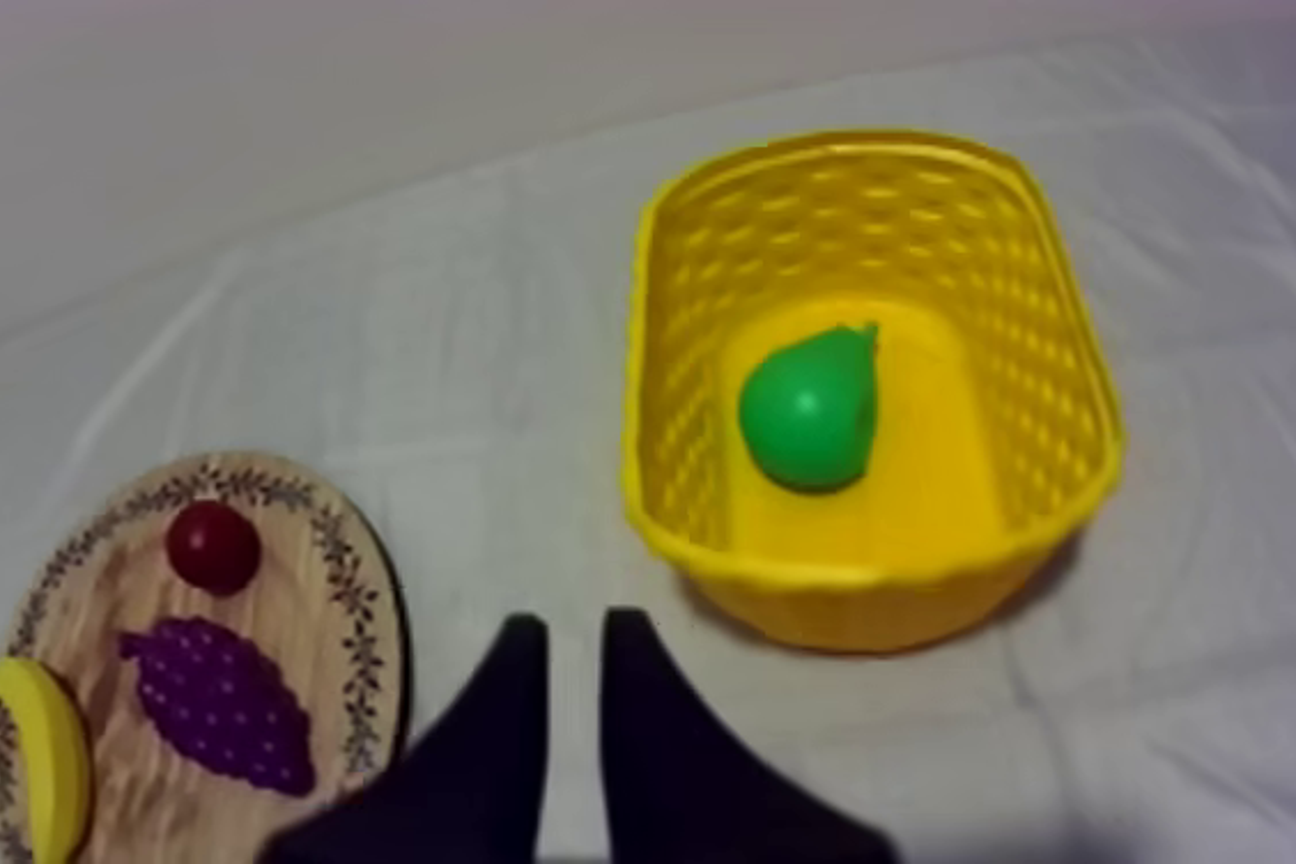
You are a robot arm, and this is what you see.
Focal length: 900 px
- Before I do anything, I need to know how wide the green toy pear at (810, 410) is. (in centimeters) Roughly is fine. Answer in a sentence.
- The green toy pear at (810, 410) measures 6 centimeters across.
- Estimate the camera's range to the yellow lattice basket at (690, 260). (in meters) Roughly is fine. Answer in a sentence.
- From where the picture was taken, the yellow lattice basket at (690, 260) is about 0.42 meters away.
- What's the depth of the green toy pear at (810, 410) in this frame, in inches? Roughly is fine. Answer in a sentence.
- In camera coordinates, the green toy pear at (810, 410) has a depth of 15 inches.
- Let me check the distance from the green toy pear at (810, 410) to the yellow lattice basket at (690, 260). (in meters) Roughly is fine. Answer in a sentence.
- Taking depth into account, the green toy pear at (810, 410) and the yellow lattice basket at (690, 260) are 0.09 meters apart.
